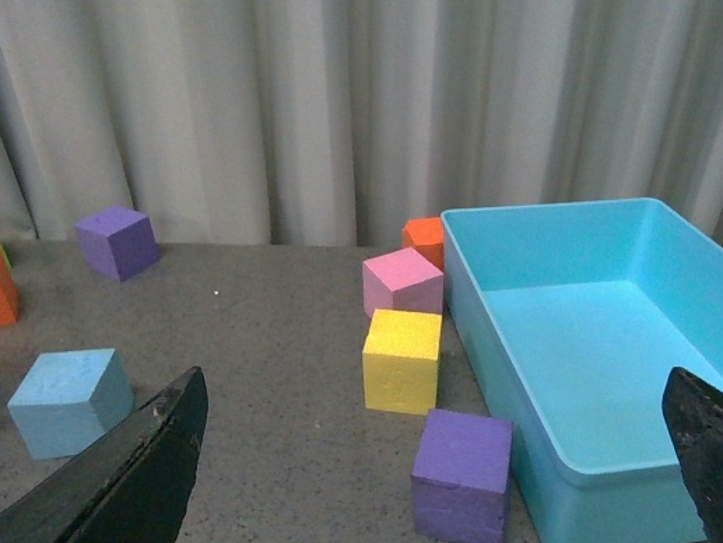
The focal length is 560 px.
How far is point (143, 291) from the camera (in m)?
0.629
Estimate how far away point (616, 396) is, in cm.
47.9
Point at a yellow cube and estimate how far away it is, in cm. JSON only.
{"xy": [400, 354], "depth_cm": 43.0}
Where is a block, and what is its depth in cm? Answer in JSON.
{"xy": [459, 473], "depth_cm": 34.2}
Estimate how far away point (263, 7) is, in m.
0.618
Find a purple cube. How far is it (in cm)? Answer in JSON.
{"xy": [115, 237], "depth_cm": 62.3}
